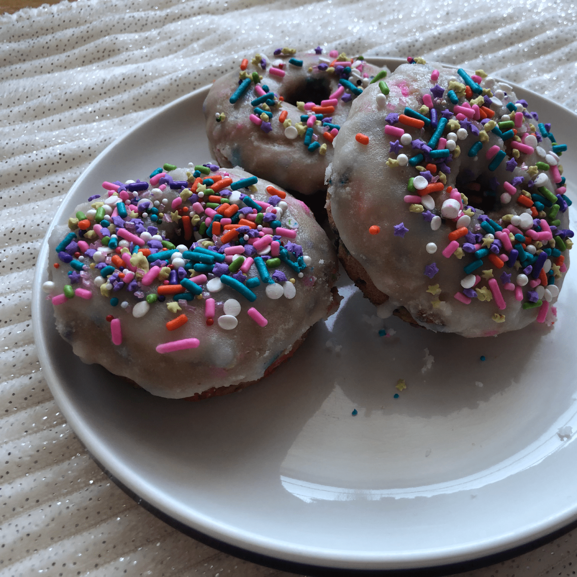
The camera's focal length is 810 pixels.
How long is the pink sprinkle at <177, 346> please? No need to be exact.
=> Approx. 1 centimetre.
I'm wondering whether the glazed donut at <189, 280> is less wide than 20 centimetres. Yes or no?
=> Yes.
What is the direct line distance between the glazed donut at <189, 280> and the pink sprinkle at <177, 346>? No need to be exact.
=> Approx. 2 centimetres.
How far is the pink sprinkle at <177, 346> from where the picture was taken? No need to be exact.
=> Approx. 21 centimetres.
